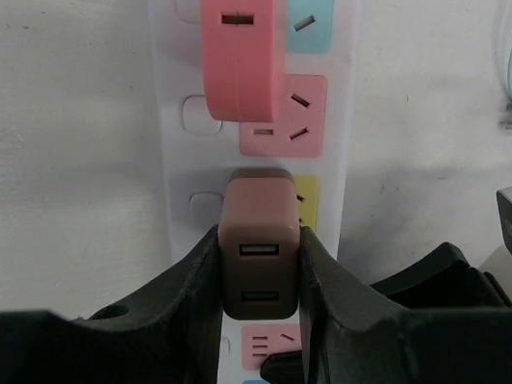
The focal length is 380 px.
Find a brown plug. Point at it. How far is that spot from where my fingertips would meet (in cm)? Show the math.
Where the fingertips would meet: pixel (264, 229), depth ≈ 14.8 cm
Brown plug: pixel (257, 217), depth ≈ 11.9 cm
Forward = object depth - fingertip depth = 11.9 - 14.8 = -2.9 cm
Right of the fingertips ≈ -0.1 cm
Down from the fingertips ≈ -0.8 cm
Straight-line distance = sqrt(forward^2 + right^2 + down^2) = sqrt((-2.9)^2 + (-0.1)^2 + (-0.8)^2) = 3.0 cm
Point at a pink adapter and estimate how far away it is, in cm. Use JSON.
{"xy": [243, 25], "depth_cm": 9.8}
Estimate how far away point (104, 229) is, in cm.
18.7
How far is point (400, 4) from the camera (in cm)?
22.7
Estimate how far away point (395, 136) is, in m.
0.259
